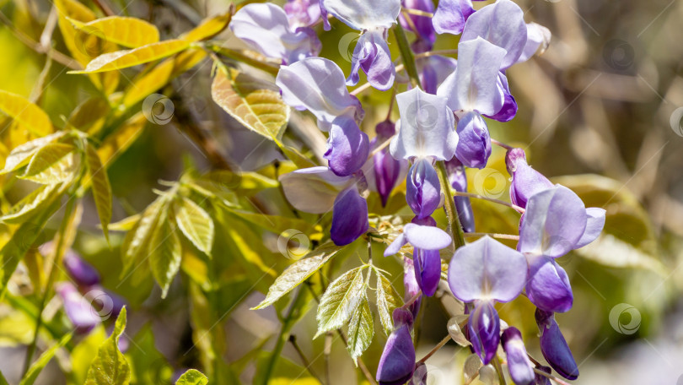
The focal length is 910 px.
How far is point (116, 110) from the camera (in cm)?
30.7
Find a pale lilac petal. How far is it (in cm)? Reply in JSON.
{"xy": [318, 90], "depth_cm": 24.2}
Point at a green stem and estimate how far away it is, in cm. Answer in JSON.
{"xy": [49, 281], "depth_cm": 29.2}
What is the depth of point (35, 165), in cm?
26.3
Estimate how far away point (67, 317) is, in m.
0.36
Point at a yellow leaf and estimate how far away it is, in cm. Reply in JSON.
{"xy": [134, 56], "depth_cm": 26.6}
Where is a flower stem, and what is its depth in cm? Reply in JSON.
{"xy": [450, 207], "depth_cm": 23.4}
